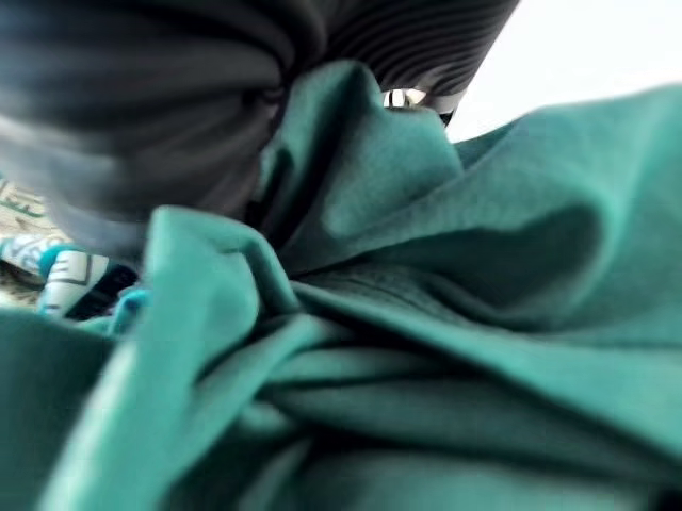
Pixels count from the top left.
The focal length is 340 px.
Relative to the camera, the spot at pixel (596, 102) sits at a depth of 7.2 cm.
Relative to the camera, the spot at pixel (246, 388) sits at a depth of 6.4 cm.
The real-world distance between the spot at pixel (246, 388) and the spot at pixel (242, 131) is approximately 4.8 cm.
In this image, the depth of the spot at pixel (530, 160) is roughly 6.8 cm.
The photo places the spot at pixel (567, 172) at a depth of 6.7 cm.
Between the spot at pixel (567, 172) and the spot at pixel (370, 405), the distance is 6.0 cm.
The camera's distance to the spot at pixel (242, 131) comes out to 6.1 cm.
